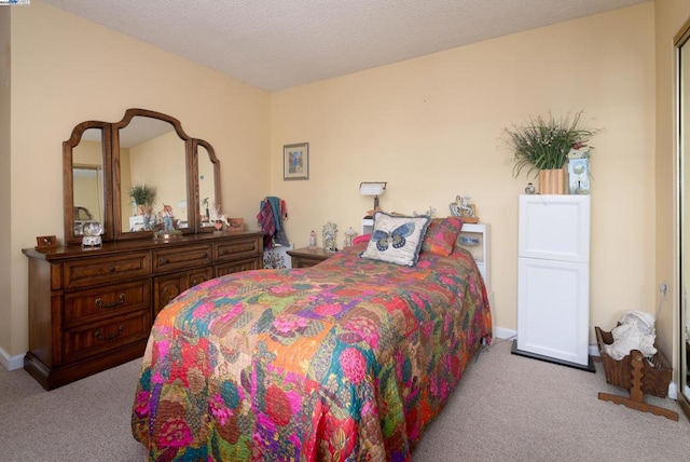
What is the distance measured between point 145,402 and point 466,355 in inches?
69.7

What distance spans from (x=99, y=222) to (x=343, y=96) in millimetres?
2669

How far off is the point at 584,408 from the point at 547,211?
4.22ft

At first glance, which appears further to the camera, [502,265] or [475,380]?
[502,265]

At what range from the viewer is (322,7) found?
2.51 m

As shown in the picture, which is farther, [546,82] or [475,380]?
[546,82]

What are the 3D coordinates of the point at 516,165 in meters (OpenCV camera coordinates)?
(1.47, -0.56, 2.93)

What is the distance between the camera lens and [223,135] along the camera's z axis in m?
3.84

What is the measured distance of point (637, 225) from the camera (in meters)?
2.51

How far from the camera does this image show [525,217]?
258 centimetres

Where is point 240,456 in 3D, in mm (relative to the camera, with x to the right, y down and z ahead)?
(-385, 833, 1268)

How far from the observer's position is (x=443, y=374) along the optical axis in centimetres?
178

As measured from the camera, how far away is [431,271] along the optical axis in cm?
227

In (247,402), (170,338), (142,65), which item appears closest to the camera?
(247,402)

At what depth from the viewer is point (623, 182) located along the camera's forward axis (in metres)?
2.54

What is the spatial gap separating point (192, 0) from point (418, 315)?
2.61 meters

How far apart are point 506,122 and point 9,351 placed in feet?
14.0

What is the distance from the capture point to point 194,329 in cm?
144

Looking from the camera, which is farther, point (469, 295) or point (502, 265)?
point (502, 265)

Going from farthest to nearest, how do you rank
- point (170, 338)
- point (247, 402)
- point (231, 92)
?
point (231, 92) → point (170, 338) → point (247, 402)

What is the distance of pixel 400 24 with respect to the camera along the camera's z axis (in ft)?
9.02

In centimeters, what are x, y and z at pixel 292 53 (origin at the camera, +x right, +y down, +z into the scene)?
(-50, -170, 328)

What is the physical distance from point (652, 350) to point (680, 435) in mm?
486
